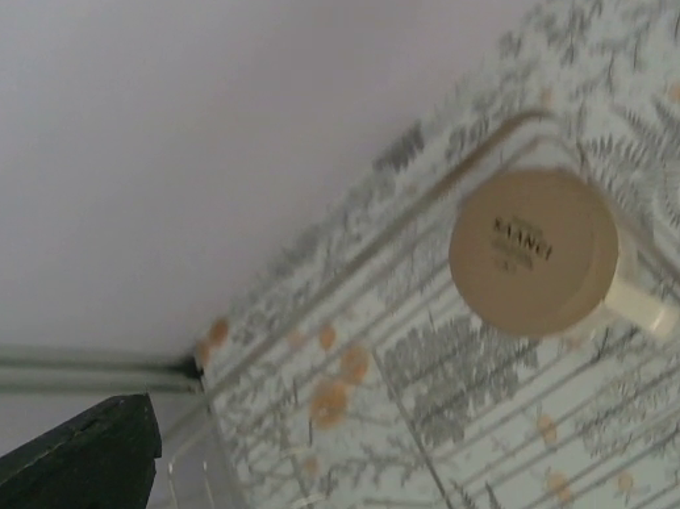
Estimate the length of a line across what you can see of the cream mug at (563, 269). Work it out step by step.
Real span ≈ 8.4 cm
Edges: (563, 335), (565, 171)
Apparent span = √((565 − 563)² + (335 − 171)²) = 164 px
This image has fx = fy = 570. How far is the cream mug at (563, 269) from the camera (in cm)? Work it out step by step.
Depth = focal length × real span ÷ apparent span = 570 × 8.4 ÷ 164 = 29.2 cm
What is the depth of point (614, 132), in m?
0.399
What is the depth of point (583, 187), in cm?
29.2
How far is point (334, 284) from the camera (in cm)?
50.1
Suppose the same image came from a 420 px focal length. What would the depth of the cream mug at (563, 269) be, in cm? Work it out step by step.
Depth = focal length × real span ÷ apparent span = 420 × 8.4 ÷ 164 = 21.5 cm
